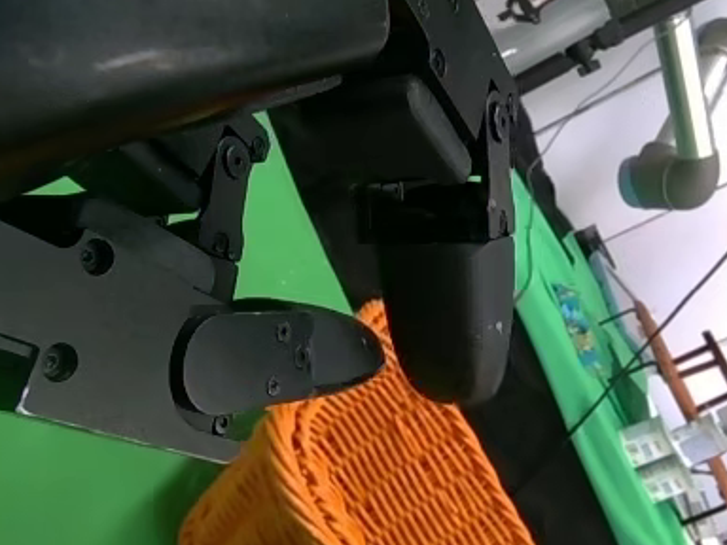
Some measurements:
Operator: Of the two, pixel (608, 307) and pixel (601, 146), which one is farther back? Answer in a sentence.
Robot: It's pixel (601, 146).
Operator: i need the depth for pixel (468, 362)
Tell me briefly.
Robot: Approximately 15.1 centimeters.
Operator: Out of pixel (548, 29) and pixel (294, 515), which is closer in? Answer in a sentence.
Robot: That's pixel (294, 515).
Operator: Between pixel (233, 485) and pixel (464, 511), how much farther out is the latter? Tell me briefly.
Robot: Estimated 14.1 centimeters.
